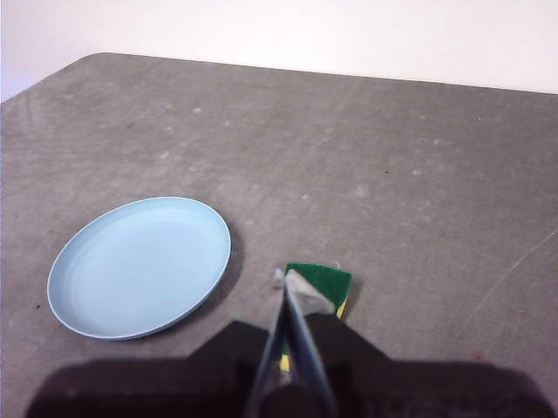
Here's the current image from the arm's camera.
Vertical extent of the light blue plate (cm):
3
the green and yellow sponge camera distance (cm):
39
